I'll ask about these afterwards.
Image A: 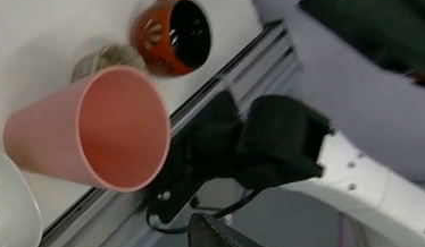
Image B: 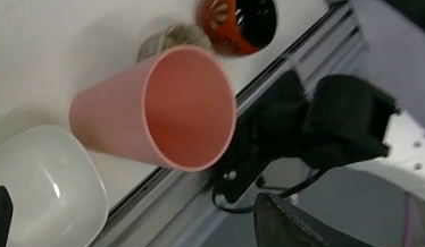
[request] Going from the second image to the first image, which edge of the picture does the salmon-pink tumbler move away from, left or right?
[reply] right
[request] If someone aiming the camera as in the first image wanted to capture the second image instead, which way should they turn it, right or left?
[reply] left
